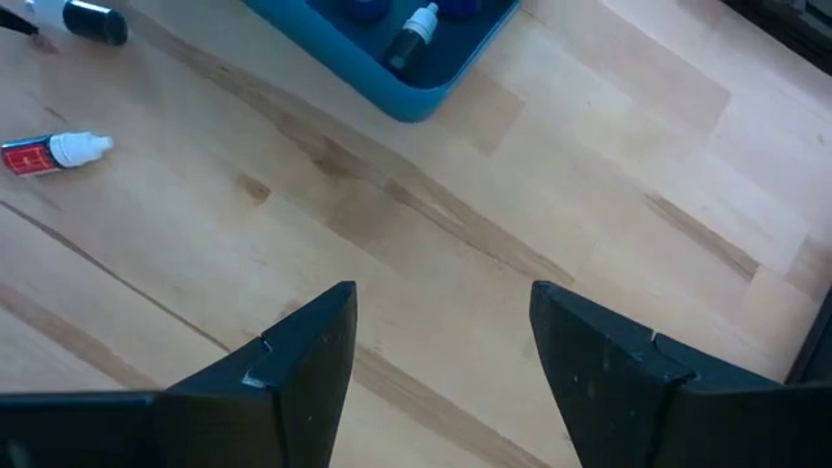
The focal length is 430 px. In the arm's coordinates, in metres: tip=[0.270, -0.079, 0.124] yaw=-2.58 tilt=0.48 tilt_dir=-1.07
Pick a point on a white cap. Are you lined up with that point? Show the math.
White cap: pixel (79, 148)
Going straight down, the gripper lands at: (425, 293)
Offset right in the image: about -0.184 m
Offset up in the image: about 0.074 m
Image right, in the arm's axes = (cos(yaw), sin(yaw)) = (cos(-2.58), sin(-2.58)) = (-0.846, -0.533)
Image up, in the arm's axes = (-sin(yaw), cos(yaw)) = (0.533, -0.846)
Move = offset right * image right + offset up * image up = -0.184 * (-0.846, -0.533) + 0.074 * (0.533, -0.846) = (0.195, 0.035) m
Goal = tip + move = (0.270, -0.079) + (0.195, 0.035) = (0.465, -0.044) m
Distance to move = sqrt(0.195^2 + 0.035^2) = 0.198 m
Lined up (within 0.02 m)? 0.198 >= 0.02, so no
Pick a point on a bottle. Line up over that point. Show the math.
Bottle: pixel (50, 154)
Going straight down, the gripper lands at: (425, 293)
Offset right in the image: about -0.196 m
Offset up in the image: about 0.070 m
Image right, in the arm's axes = (cos(yaw), sin(yaw)) = (cos(-2.58), sin(-2.58)) = (-0.846, -0.533)
Image up, in the arm's axes = (-sin(yaw), cos(yaw)) = (0.533, -0.846)
Move = offset right * image right + offset up * image up = -0.196 * (-0.846, -0.533) + 0.070 * (0.533, -0.846) = (0.203, 0.045) m
Goal = tip + move = (0.270, -0.079) + (0.203, 0.045) = (0.473, -0.034) m
Distance to move = sqrt(0.203^2 + 0.045^2) = 0.208 m
Lined up already (within 0.02 m)? 0.208 >= 0.02, so no
